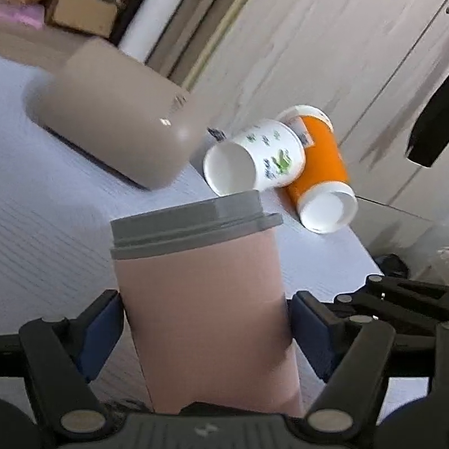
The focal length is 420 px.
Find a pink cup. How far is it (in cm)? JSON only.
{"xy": [205, 304], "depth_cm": 12.6}
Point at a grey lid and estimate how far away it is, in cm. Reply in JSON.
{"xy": [193, 220], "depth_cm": 13.1}
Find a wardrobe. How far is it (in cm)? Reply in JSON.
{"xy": [396, 51], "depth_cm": 75.4}
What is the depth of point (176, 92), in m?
0.285
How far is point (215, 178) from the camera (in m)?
0.372
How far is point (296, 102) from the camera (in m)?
0.776
